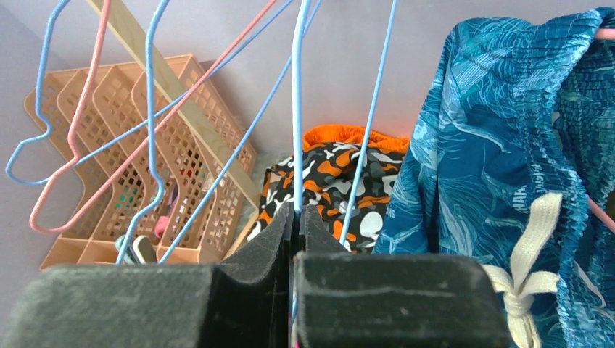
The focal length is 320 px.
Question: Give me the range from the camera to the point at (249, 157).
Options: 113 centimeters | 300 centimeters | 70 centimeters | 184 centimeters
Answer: 70 centimeters

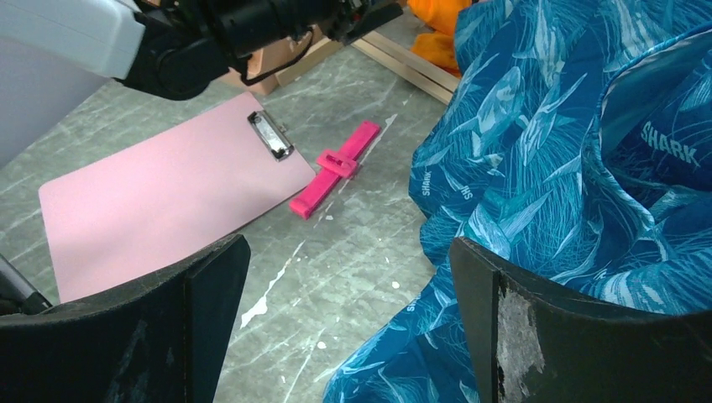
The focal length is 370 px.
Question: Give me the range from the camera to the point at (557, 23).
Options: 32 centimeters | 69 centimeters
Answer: 32 centimeters

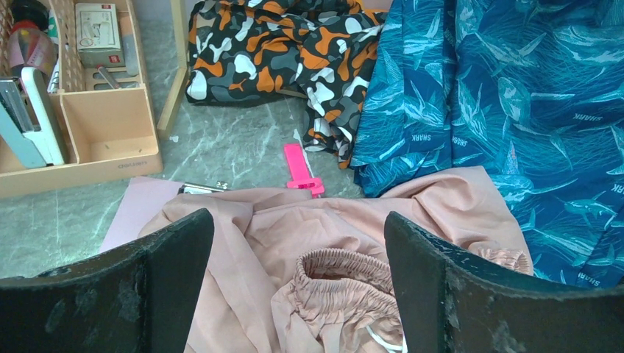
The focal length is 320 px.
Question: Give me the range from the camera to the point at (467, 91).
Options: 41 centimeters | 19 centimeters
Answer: 41 centimeters

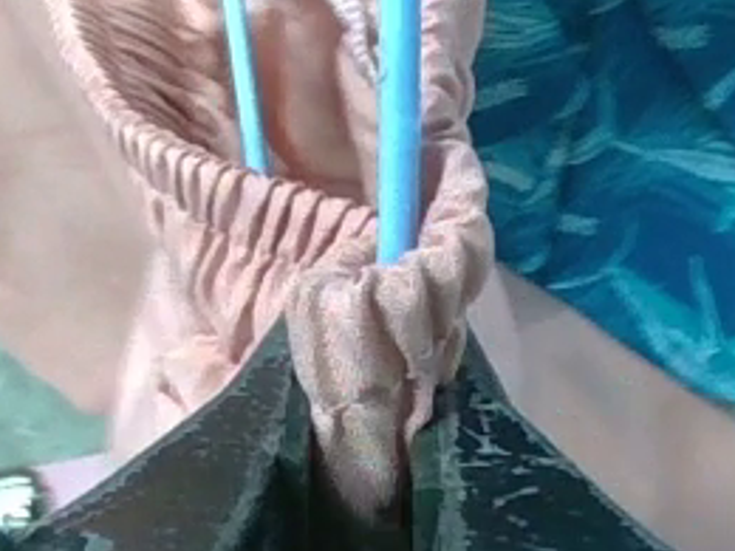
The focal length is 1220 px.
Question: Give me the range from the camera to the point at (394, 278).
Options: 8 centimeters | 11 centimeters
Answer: 11 centimeters

